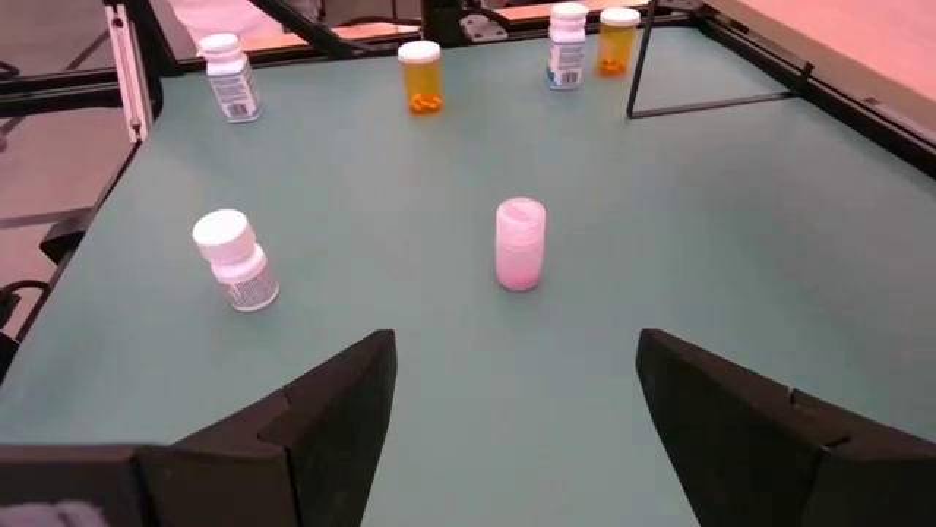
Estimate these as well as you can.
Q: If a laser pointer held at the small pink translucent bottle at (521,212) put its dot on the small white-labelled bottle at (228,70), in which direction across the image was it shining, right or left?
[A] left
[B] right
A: A
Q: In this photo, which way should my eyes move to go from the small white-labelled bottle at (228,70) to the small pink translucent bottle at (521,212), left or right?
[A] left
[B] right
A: B
